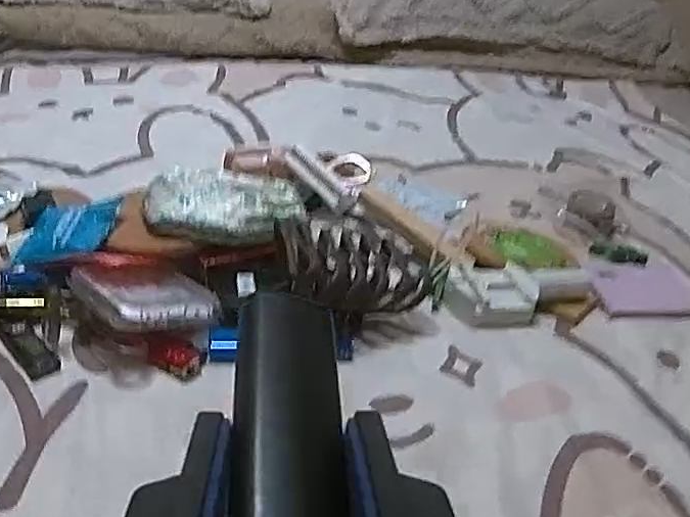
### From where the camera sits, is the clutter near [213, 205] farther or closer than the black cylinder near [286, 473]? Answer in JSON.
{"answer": "farther"}

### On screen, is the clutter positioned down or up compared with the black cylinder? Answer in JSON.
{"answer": "up"}

